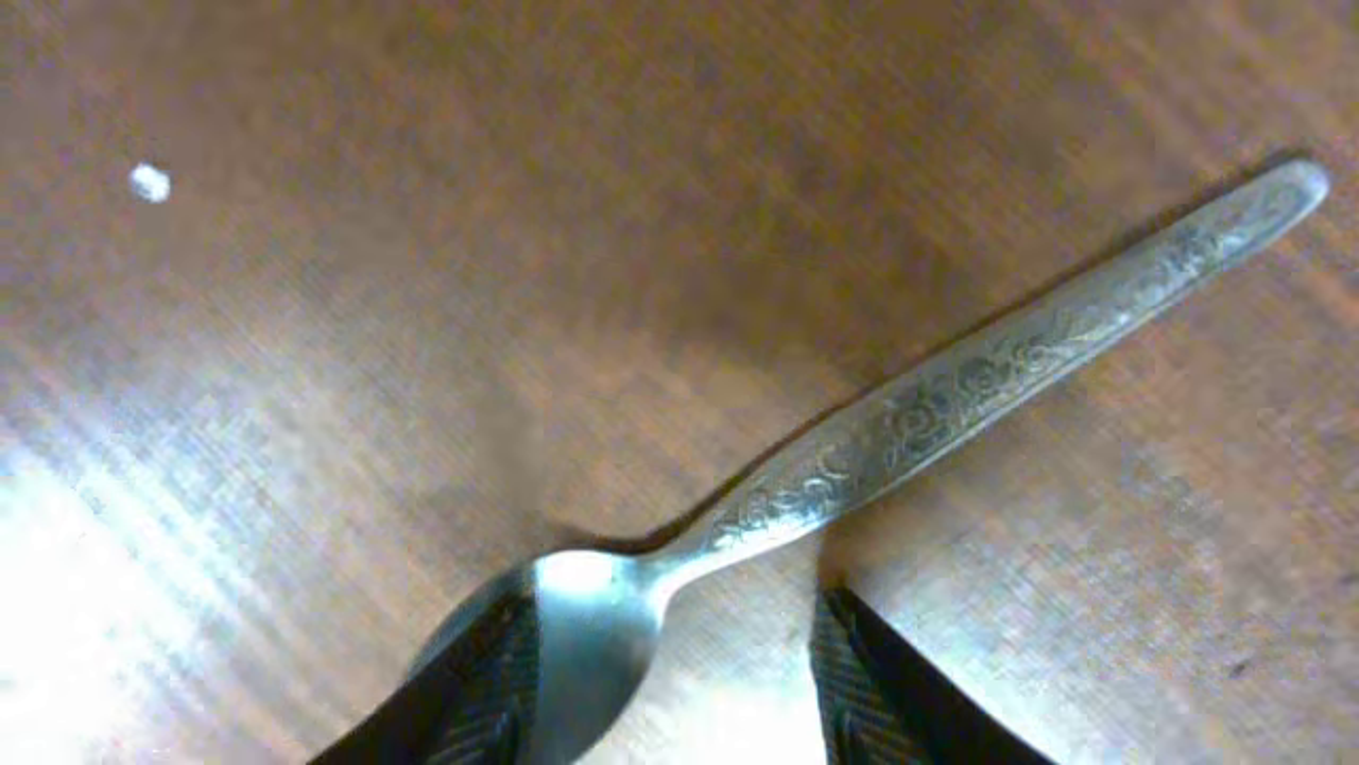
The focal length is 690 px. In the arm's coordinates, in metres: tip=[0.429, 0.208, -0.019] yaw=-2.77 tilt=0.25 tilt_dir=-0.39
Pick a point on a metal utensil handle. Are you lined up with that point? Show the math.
Metal utensil handle: pixel (914, 421)
Spot straight below the gripper: (675, 628)
Gap right in the picture ≈ 0.026 m
Gap up in the picture ≈ 0.035 m
Picture right, in the arm's axes = (cos(yaw), sin(yaw)) = (cos(-2.77), sin(-2.77)) = (-0.932, -0.363)
Picture up, in the arm's axes = (-sin(yaw), cos(yaw)) = (0.363, -0.932)
Move = gap right × picture right + gap up × picture up = 0.026 × (-0.932, -0.363) + 0.035 × (0.363, -0.932) = (-0.012, -0.042) m
New position = tip + move = (0.429, 0.208) + (-0.012, -0.042) = (0.417, 0.166) m
Length of the move = √((-0.012)² + (-0.042)²) = 0.044 m
Lined up (within 0.02 m)? 0.044 ≥ 0.02, so no
